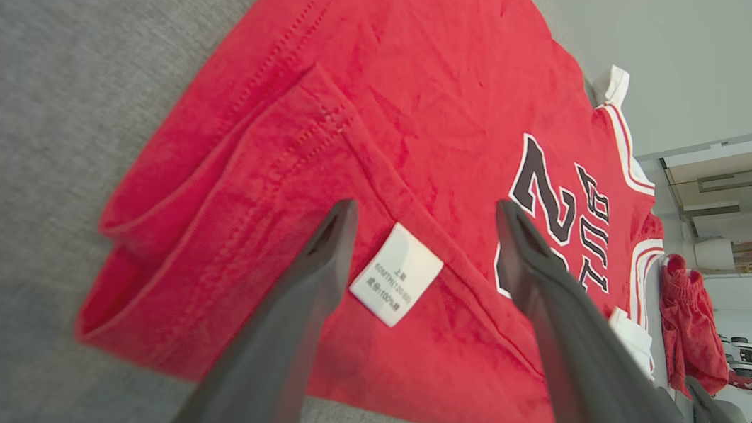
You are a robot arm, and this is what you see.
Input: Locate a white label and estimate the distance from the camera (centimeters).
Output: column 396, row 285, 12.1 cm
